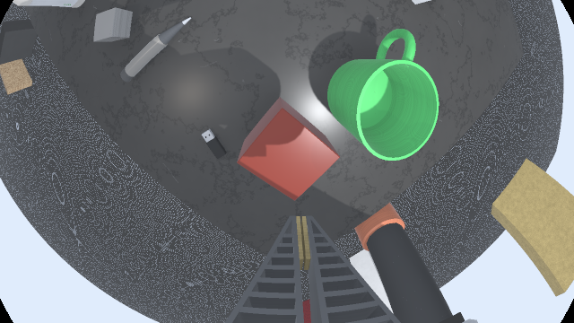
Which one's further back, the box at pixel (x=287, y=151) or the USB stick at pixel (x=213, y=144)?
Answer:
The USB stick.
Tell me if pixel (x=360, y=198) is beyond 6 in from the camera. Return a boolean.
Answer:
True
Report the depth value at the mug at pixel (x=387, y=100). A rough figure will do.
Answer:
9 in.
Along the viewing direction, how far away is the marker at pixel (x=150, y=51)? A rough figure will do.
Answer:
6 in.
